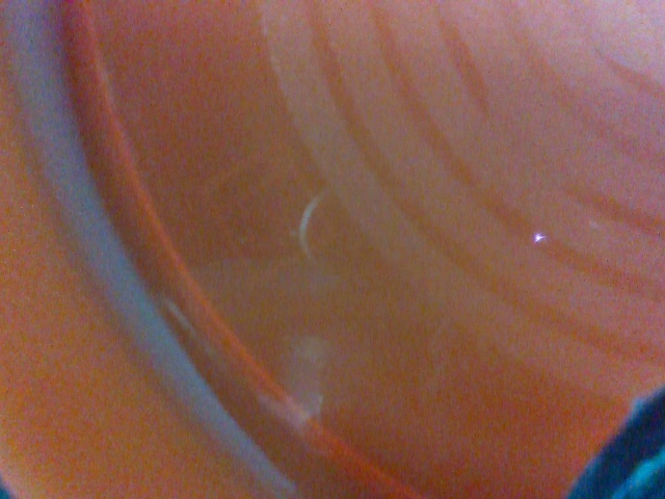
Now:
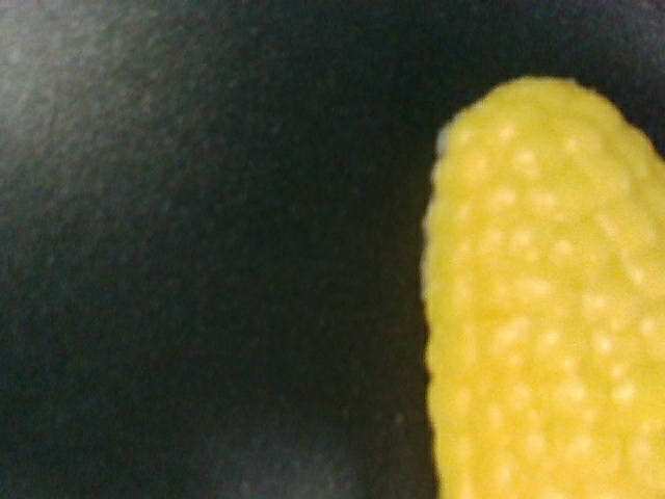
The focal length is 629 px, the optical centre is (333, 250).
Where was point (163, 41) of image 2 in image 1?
out of view
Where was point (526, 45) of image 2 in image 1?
out of view
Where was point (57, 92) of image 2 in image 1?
out of view
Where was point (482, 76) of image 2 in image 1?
out of view
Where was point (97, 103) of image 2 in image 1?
out of view
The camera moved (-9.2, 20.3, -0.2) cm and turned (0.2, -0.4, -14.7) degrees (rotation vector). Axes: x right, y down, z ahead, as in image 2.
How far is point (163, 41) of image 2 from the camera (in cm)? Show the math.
In image 1: out of view, so can't triangulate
Estimated depth ~ 7.8 cm
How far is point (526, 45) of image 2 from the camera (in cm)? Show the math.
In image 1: out of view, so can't triangulate
Estimated depth ~ 7.7 cm
